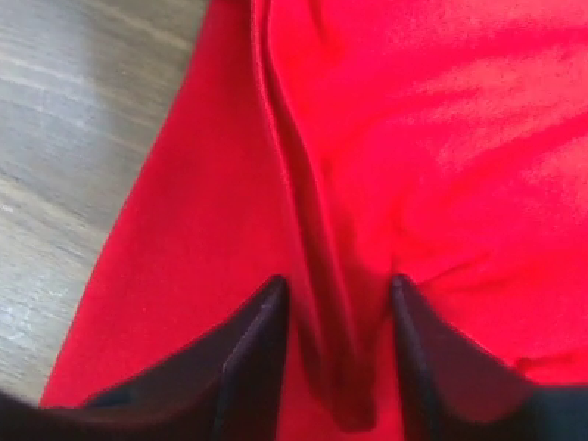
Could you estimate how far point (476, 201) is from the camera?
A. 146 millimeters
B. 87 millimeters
A.

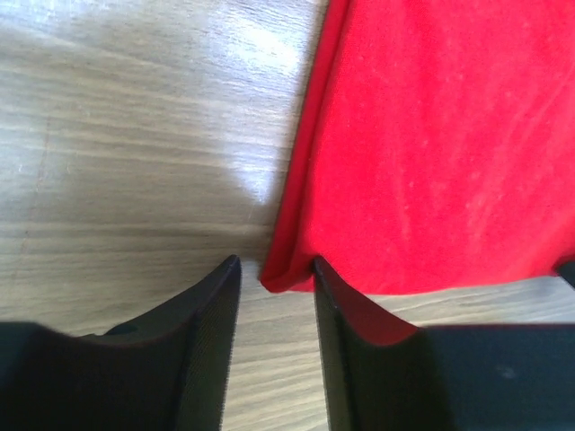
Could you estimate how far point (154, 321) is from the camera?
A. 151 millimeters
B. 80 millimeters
B.

